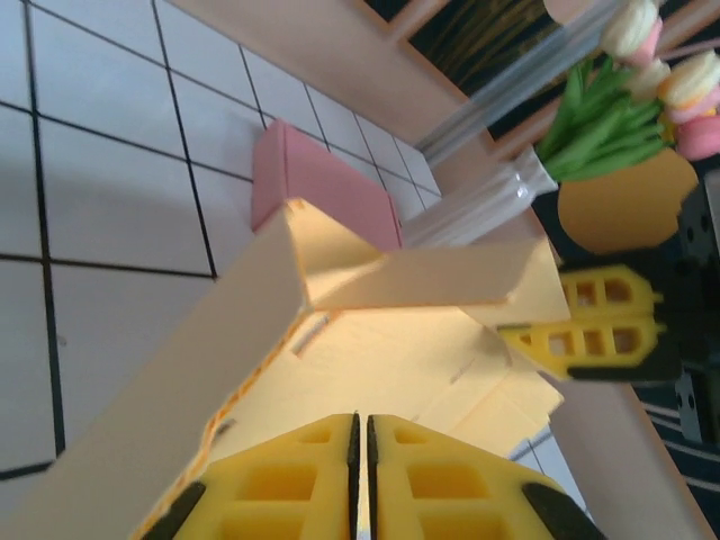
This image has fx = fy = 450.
Question: Work out how far point [239, 497] is from the camera's viewpoint.
A. 90 mm B. 41 mm C. 61 mm
Answer: C

Question: Based on this photo, what's the distance between point [677, 263] and point [440, 86]?
A. 405 mm B. 619 mm C. 946 mm
Answer: B

Question: What distance is point [167, 194] from the camera at?
A. 308 mm B. 196 mm
Answer: A

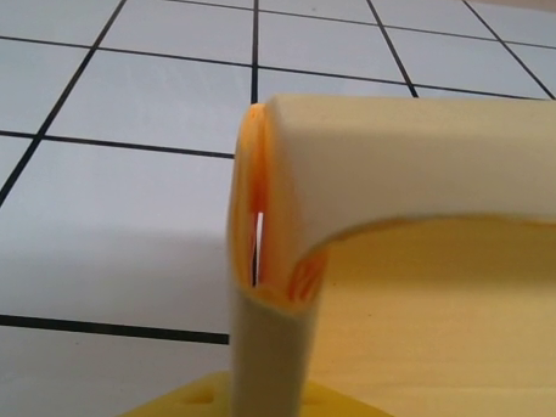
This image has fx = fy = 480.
Question: Work out how far point [17, 107] is from the camera's viewpoint.
A. 493 mm B. 232 mm C. 109 mm
Answer: B

Question: Based on this photo, what's the distance between point [189, 293] and point [318, 80]?
A. 565 mm B. 322 mm C. 104 mm D. 183 mm
Answer: D

Question: What distance is point [189, 293] from the camera at?
A. 162 mm B. 239 mm
Answer: A

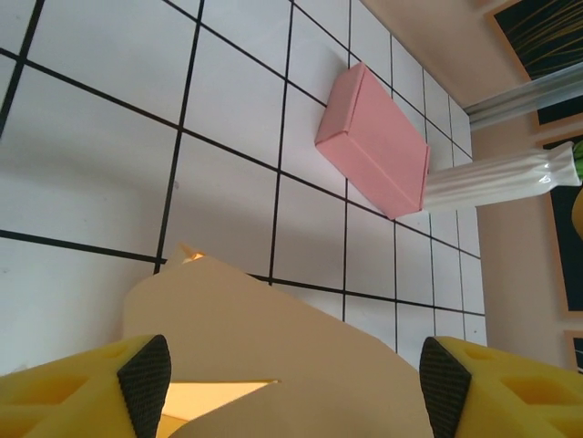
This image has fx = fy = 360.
Question: Work out how far point [370, 125] is from the camera's viewpoint.
A. 731 mm B. 103 mm C. 198 mm D. 380 mm
Answer: D

Question: Based on this photo, what's the distance between point [370, 125] and point [137, 268]?
A. 86 mm B. 270 mm C. 480 mm D. 152 mm
Answer: B

Question: What distance is point [137, 268] from the camera at?
A. 138 mm B. 232 mm
Answer: B

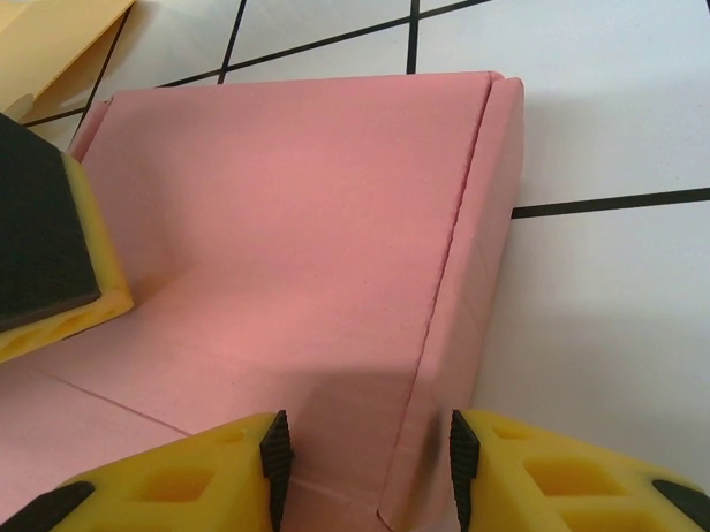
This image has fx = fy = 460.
Question: Work out how far point [264, 392] is from the camera's viewpoint.
A. 51 mm B. 25 mm C. 106 mm
Answer: C

Question: Based on this photo, what's the distance between point [331, 257] and point [575, 267]?
A. 110 mm B. 69 mm C. 43 mm D. 176 mm
Answer: B

Question: What distance is point [541, 268] from the camera at?
A. 189 mm B. 276 mm C. 130 mm D. 89 mm
Answer: C

